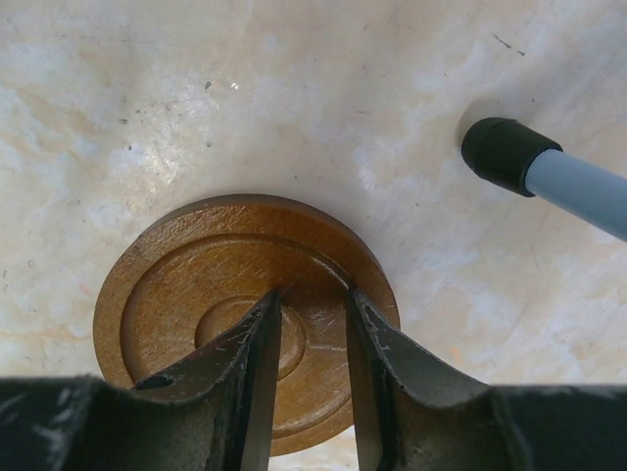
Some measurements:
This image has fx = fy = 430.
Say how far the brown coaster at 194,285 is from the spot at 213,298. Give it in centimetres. roughly 0.8 cm
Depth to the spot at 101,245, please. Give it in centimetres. roughly 14.8 cm
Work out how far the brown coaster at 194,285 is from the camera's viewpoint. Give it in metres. roughly 0.147 m
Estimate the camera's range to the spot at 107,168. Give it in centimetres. roughly 13.8 cm
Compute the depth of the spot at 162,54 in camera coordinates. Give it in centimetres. roughly 12.6 cm
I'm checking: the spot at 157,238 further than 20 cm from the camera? no
